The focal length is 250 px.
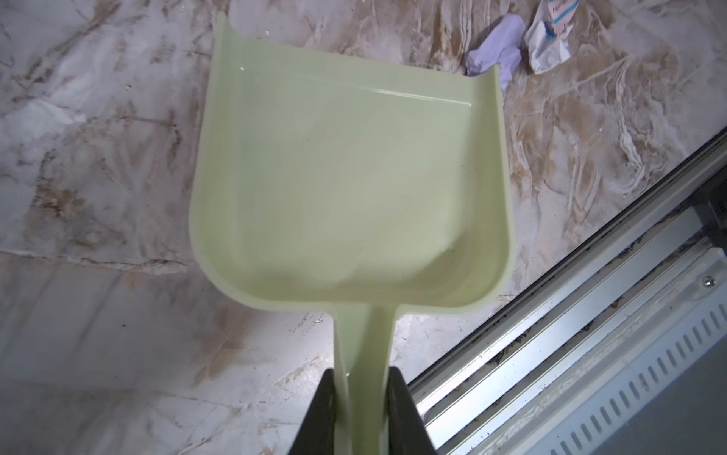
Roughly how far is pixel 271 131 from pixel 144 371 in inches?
7.33

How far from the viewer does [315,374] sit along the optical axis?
19.5 centimetres

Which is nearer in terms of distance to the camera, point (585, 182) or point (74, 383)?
point (74, 383)

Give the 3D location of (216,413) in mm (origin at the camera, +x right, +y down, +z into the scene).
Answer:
(-105, 119, 187)

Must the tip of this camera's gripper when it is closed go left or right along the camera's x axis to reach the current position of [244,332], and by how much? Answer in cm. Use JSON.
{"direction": "left", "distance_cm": 8.3}

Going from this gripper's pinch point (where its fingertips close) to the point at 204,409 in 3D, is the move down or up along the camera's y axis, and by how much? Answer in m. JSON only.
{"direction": "down", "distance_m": 0.065}

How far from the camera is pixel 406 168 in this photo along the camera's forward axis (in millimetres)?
123

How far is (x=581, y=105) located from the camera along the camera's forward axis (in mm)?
215

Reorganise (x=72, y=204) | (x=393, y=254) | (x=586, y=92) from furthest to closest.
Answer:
(x=586, y=92) > (x=72, y=204) > (x=393, y=254)

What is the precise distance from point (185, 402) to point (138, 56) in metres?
0.231

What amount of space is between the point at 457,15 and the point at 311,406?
26.4 cm

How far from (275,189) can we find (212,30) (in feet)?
0.504

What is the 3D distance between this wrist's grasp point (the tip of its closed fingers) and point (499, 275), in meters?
0.067

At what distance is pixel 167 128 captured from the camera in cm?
18.1

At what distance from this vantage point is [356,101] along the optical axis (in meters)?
0.123

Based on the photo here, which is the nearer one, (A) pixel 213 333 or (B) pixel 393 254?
(B) pixel 393 254

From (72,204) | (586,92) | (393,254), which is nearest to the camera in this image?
(393,254)

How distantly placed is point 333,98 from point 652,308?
0.313 m

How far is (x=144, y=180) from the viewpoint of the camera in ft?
0.589

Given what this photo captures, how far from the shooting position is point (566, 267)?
8.60 inches

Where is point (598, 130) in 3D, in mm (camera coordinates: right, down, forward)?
(204, -87, 217)

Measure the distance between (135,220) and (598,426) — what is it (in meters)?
0.400

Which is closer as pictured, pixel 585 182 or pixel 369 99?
pixel 369 99

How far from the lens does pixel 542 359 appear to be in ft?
0.708

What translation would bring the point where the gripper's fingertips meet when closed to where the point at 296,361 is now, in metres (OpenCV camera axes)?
(-0.046, 0.035, 0.099)

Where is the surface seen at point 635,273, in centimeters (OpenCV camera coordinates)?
(24.3, 2.7, 22.4)

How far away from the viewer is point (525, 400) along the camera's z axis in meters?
0.213
